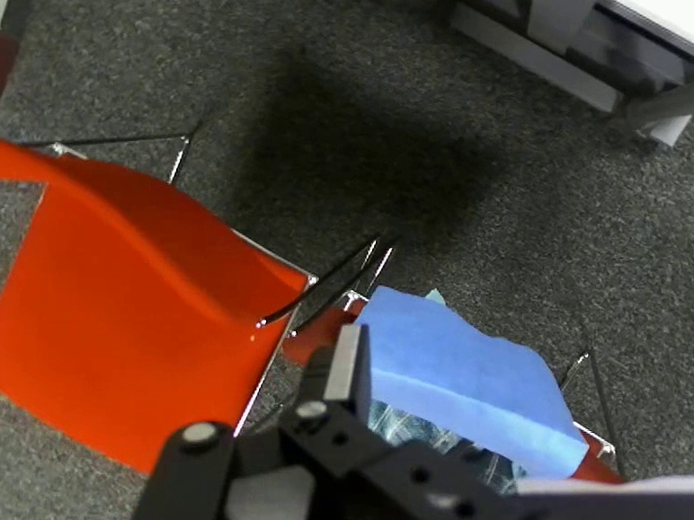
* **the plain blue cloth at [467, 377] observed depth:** 590 mm
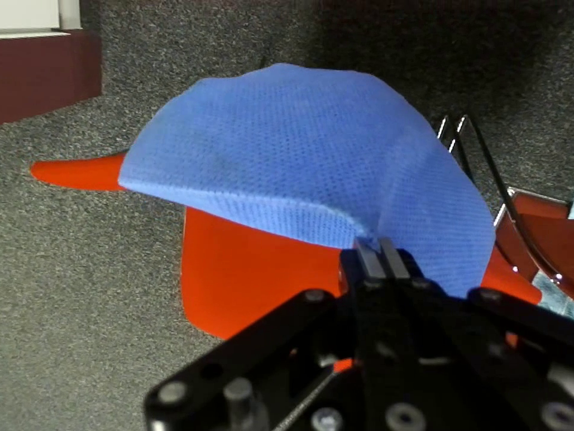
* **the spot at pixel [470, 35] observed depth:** 889 mm
